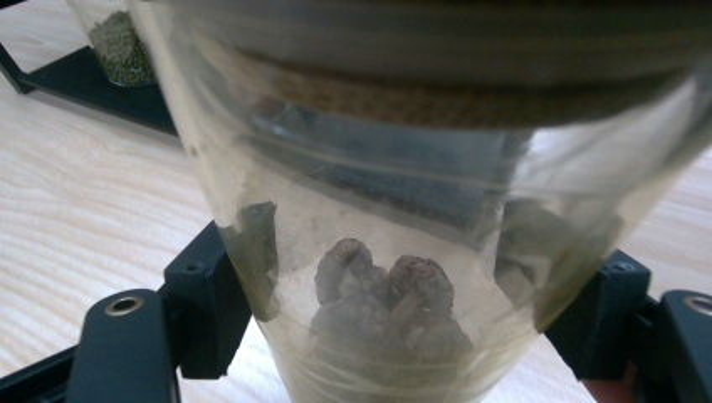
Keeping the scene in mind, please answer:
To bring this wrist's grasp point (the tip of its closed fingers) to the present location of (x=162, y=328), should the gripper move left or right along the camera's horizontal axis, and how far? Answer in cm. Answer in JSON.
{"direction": "left", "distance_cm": 4.0}

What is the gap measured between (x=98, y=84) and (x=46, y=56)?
0.116 m

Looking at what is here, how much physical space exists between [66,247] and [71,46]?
11.10 inches

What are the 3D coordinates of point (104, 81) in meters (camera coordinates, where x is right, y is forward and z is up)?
(-0.210, 0.304, 0.101)

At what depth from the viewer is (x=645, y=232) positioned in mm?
215

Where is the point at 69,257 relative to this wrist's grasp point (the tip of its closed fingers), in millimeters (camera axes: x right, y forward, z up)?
(-165, 86, -25)

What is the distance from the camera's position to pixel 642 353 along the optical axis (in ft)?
0.221

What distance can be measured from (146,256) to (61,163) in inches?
4.54

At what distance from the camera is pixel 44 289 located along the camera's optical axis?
7.29 inches

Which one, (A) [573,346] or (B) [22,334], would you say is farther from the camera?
(B) [22,334]

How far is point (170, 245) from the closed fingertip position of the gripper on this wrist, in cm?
14.6

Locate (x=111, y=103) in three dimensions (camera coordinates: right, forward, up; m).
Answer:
(-0.187, 0.278, 0.075)

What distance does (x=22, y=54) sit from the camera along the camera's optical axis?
0.357 m

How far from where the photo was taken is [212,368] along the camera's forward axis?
7.4 cm

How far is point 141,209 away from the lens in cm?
22.2

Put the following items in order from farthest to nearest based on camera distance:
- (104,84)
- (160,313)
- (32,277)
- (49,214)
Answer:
(104,84) > (49,214) > (32,277) > (160,313)

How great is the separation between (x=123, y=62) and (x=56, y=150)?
0.083 meters

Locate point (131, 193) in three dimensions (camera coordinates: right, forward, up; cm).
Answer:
(-14.2, 23.0, 0.5)

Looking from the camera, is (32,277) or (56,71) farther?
(56,71)

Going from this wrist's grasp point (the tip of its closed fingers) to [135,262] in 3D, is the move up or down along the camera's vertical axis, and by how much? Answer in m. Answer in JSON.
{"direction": "down", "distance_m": 0.027}

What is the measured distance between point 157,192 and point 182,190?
0.015m

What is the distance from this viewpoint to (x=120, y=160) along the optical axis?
0.252 metres

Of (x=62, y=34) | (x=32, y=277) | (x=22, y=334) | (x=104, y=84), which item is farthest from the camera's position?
(x=62, y=34)

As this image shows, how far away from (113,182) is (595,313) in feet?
0.873

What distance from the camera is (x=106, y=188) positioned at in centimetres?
23.3

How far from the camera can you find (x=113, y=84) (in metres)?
0.300

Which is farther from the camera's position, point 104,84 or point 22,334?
point 104,84
